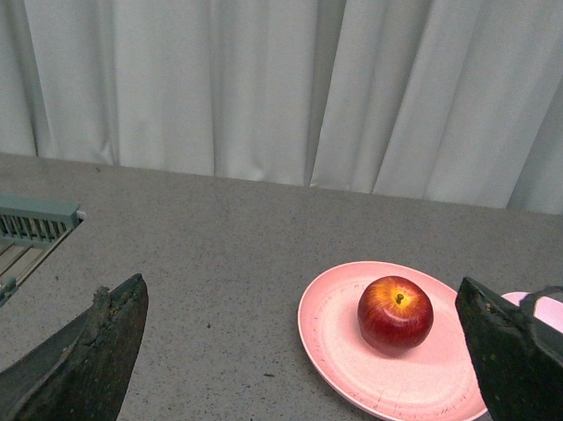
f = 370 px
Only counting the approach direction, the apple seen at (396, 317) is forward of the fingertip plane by 8.1 inches.
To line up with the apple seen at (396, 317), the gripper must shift right.
